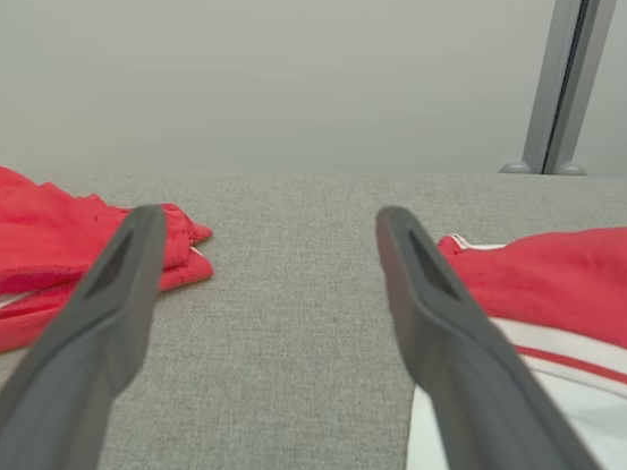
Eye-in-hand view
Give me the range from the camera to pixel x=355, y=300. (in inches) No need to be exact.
~12 inches

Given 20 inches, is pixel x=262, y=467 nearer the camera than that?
Yes

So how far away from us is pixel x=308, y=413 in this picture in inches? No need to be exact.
~9 inches

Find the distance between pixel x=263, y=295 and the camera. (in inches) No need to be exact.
~12 inches

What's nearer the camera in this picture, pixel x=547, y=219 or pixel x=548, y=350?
Pixel x=548, y=350

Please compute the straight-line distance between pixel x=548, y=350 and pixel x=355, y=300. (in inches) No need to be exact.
~4 inches

